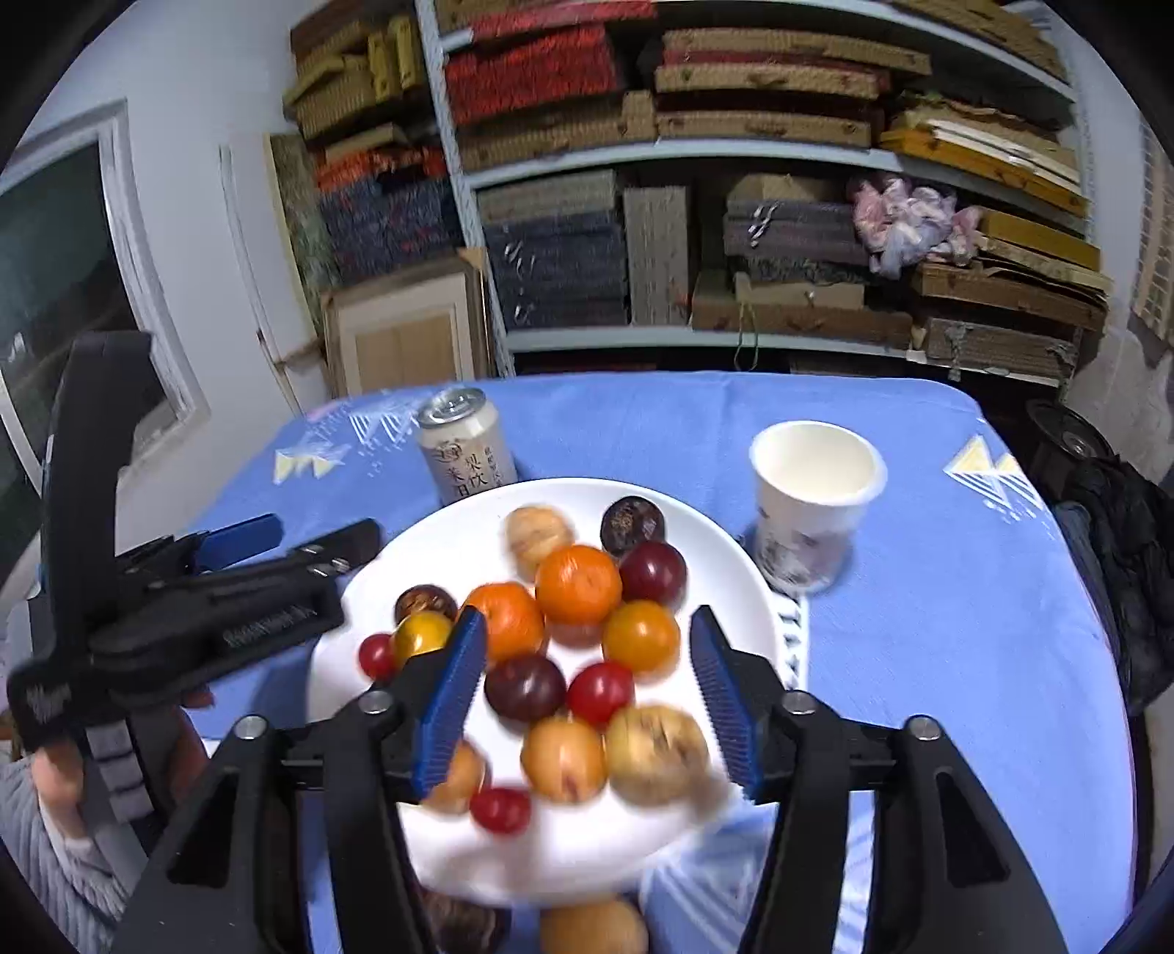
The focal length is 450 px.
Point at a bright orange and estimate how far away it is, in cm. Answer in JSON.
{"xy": [579, 585], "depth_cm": 21.8}
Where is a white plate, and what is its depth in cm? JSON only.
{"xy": [454, 527], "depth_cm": 29.9}
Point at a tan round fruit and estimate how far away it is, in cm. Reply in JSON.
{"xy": [536, 530], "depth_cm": 27.1}
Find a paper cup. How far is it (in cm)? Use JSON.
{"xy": [813, 500], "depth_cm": 19.5}
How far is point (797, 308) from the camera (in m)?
1.000
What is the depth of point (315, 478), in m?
0.435
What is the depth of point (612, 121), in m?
0.803
